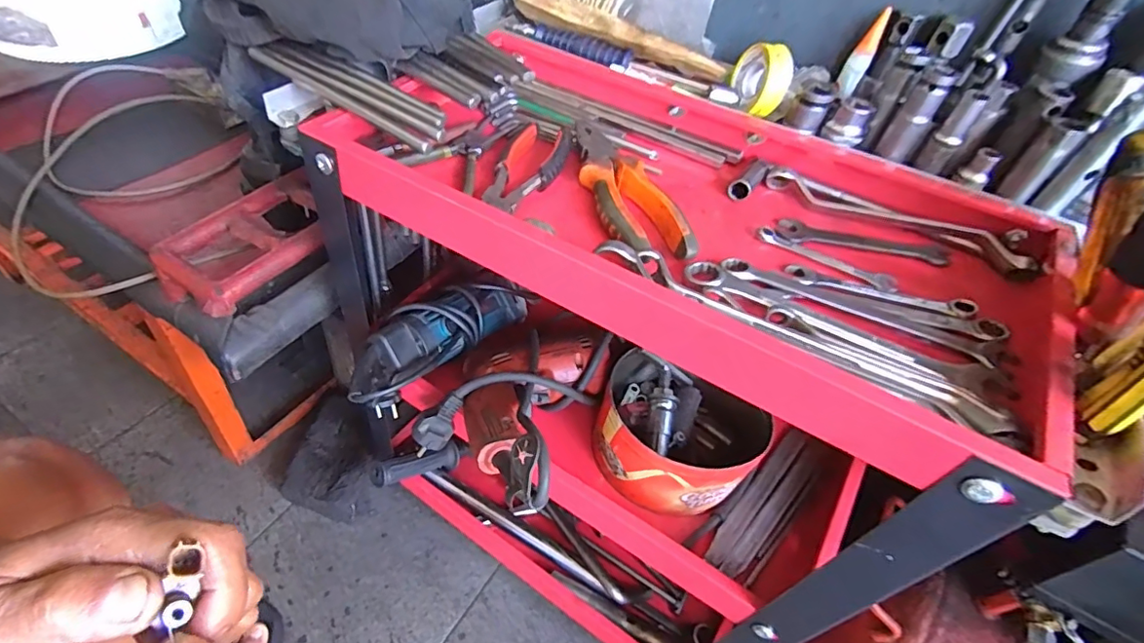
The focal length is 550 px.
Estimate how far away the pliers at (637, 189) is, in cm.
42.7
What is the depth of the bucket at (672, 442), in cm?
53.1
